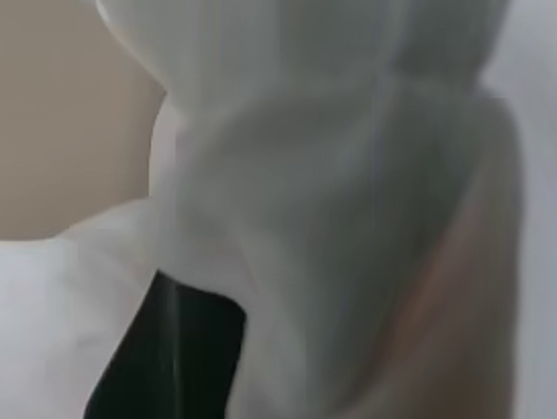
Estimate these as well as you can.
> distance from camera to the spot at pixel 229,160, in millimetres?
Roughly 83 millimetres.
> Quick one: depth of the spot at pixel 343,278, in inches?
It's roughly 3.1 inches from the lens.
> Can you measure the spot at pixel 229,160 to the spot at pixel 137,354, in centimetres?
My estimate is 2.2 centimetres.
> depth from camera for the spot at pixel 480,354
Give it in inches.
Close to 3.1 inches.
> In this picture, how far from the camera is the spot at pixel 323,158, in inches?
Depth: 3.2 inches.
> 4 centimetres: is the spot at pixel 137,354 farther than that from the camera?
yes
